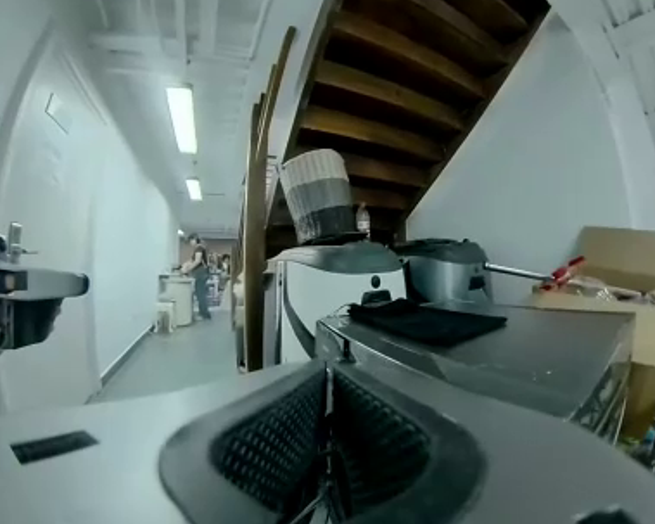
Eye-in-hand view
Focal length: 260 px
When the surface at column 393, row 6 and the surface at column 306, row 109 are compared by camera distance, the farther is the surface at column 306, row 109.
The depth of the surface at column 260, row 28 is 1.15m.
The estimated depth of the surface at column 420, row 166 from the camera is 1.96m.
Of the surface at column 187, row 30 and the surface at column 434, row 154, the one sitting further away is the surface at column 434, row 154.
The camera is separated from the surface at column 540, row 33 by 1.01m.
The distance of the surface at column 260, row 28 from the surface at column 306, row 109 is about 0.59m.
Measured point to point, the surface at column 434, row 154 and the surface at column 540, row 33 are 1.15m apart.
